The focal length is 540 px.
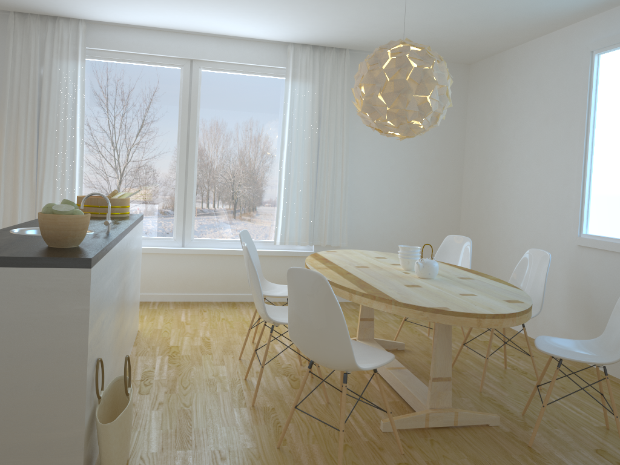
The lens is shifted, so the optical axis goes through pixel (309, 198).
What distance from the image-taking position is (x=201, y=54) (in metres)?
5.40

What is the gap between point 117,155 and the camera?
5351mm

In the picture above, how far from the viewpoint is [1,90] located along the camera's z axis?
5012 mm

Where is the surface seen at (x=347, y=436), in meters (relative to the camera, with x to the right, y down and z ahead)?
(0.19, 1.21, 2.72)

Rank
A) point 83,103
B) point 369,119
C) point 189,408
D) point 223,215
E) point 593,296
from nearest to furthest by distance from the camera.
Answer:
point 189,408
point 369,119
point 593,296
point 83,103
point 223,215

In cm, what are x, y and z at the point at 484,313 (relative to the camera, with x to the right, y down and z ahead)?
(79, 52, 243)

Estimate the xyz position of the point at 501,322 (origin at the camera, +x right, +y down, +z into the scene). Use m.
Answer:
(0.87, 0.56, 2.45)

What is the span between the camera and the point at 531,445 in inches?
107

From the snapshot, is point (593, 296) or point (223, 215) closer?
point (593, 296)

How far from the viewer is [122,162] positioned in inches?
211

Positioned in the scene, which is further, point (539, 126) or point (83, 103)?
point (83, 103)

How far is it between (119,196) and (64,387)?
2.34m

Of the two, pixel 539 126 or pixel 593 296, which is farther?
pixel 539 126

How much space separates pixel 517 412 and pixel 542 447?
429mm

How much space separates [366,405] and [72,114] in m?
3.85

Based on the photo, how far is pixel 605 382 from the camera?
3.71m

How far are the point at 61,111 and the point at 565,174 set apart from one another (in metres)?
4.55

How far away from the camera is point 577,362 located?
13.5ft

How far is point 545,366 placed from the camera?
2.99 metres

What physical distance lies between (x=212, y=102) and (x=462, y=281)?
3.35 m

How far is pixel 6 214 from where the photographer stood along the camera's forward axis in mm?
4991

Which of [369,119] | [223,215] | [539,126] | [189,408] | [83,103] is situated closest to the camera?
[189,408]

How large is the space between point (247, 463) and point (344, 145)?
3777 mm
